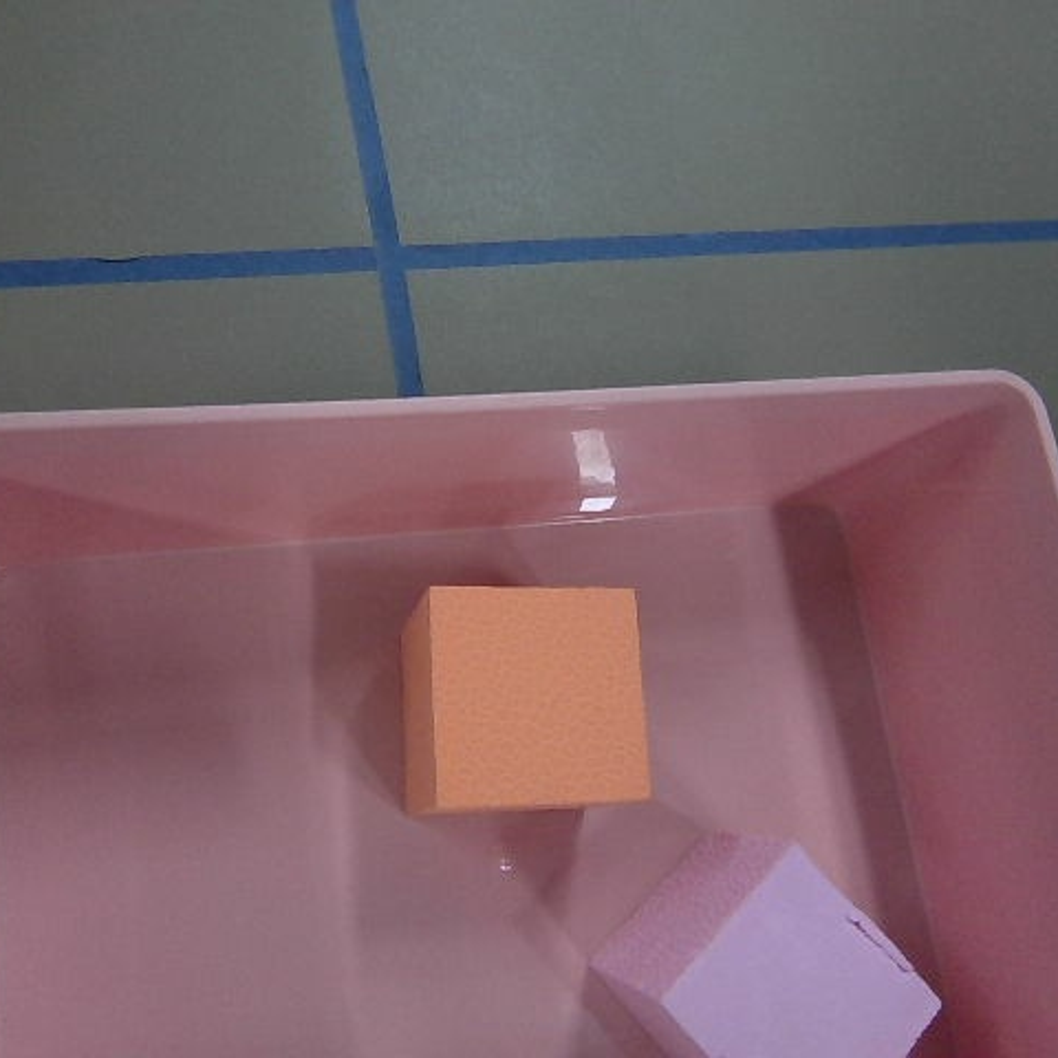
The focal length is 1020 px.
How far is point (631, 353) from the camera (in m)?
0.396
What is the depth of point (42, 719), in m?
0.314
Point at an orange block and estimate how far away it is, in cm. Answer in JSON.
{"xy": [523, 677], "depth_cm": 29.1}
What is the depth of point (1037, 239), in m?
0.453
